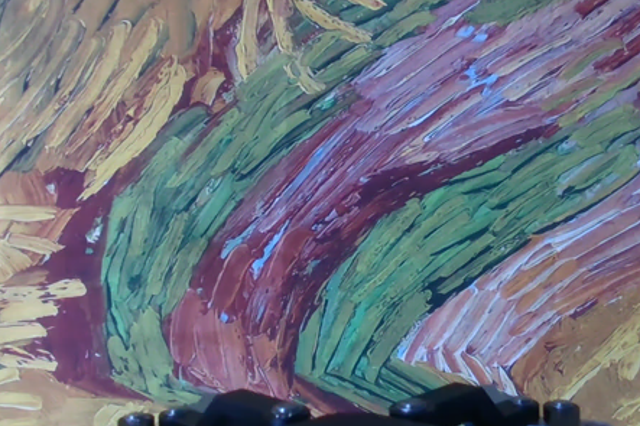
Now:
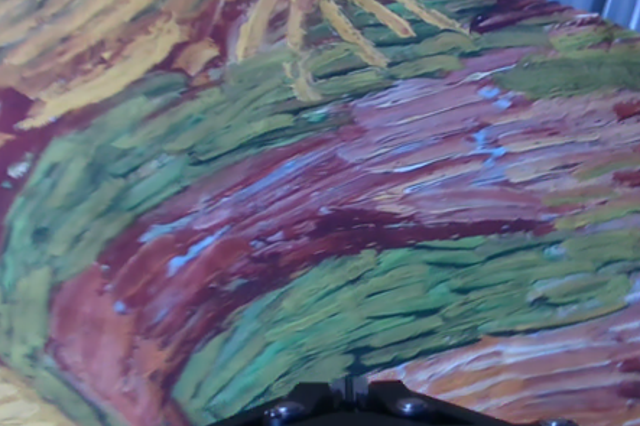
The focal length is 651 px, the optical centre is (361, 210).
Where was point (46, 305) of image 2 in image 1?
[163, 338]
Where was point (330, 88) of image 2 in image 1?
[330, 75]
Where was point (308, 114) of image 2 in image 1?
[320, 104]
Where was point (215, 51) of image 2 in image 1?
[222, 77]
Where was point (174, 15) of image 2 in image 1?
[174, 57]
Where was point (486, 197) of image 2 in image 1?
[493, 121]
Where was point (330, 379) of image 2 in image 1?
[418, 315]
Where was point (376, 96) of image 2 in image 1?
[371, 68]
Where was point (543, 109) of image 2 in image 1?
[517, 29]
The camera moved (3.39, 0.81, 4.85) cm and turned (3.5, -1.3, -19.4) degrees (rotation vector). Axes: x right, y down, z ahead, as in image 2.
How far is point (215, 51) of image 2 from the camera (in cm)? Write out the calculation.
Same point in image 1: (222, 77)
Lens distortion: small
With the camera's turn undone = (222, 77) rotated by (-3.5, 1.3, 19.4) degrees = (283, 82)
Parallax in x = 283 − 215 = 68 px
Pixels from centre = 283 − 361 = -78 px
Depth = (focal length × move right − pixels from centre × move ahead) / parallax = (651 × 3.39 − (-78) × 4.85) / 68 = (2206.89 − (-378.3)) / 68 = 2585.19 / 68 = 38.0 cm
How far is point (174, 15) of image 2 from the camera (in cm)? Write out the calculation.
Same point in image 1: (174, 57)
Lens distortion: small
With the camera's turn undone = (174, 57) rotated by (-3.5, 1.3, 19.4) degrees = (246, 49)
Parallax in x = 246 − 174 = 72 px
Pixels from centre = 246 − 361 = -115 px
Depth = (focal length × move right − pixels from centre × move ahead) / parallax = (651 × 3.39 − (-115) × 4.85) / 72 = (2206.89 − (-557.75)) / 72 = 2764.64 / 72 = 38.4 cm
